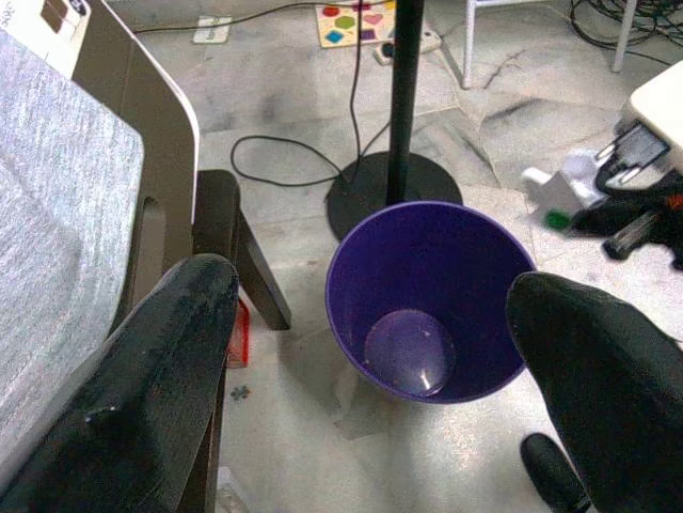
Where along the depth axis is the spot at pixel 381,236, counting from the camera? 63.4 cm
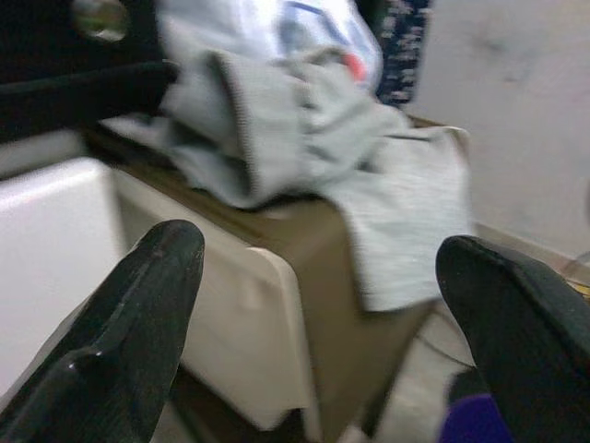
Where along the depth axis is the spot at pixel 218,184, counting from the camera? 22.1 cm
